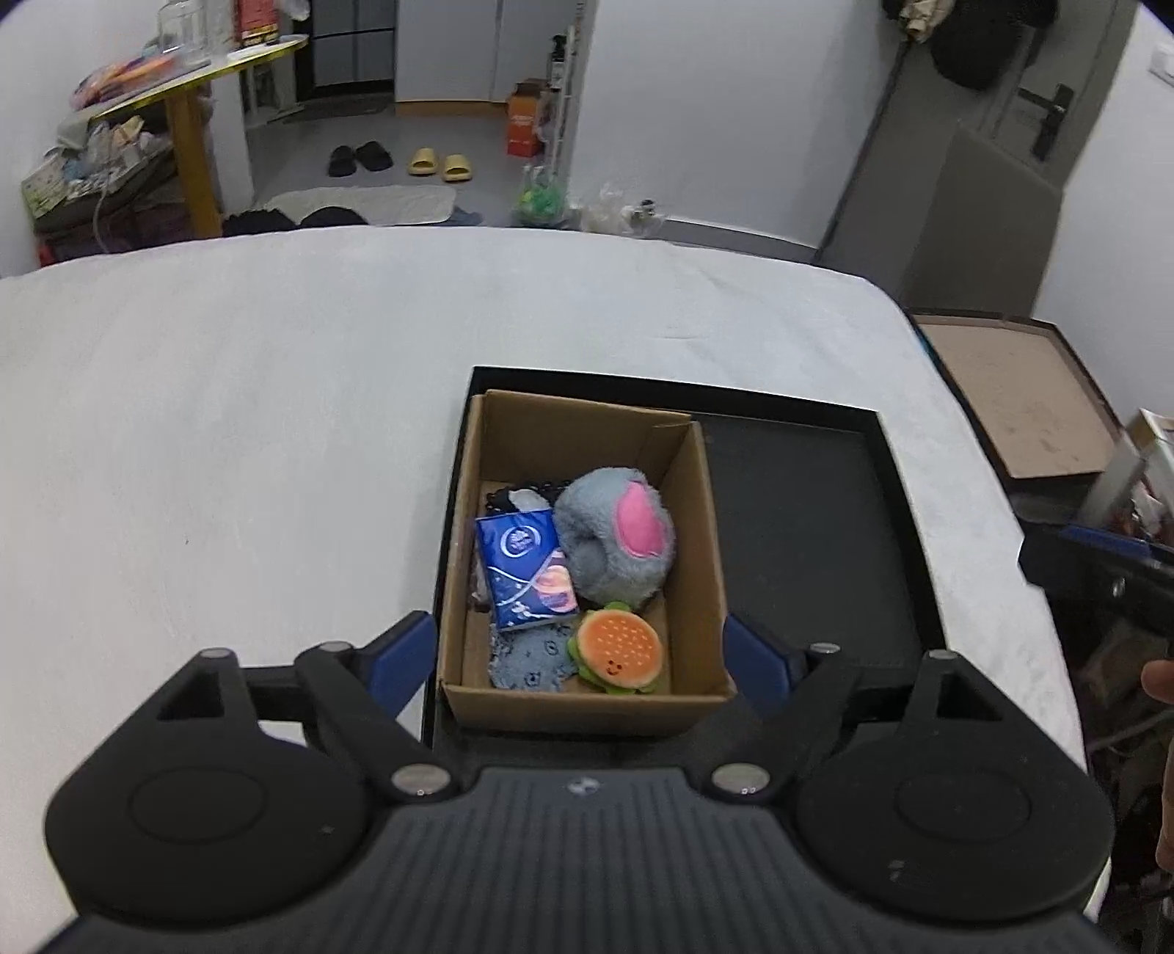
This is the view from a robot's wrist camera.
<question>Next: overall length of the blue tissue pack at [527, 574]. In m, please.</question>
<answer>It's 0.065 metres long.</answer>
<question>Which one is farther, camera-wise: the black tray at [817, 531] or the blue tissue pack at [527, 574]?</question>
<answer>The black tray is further away.</answer>
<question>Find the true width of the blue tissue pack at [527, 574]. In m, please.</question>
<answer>That'd be about 0.046 metres.</answer>
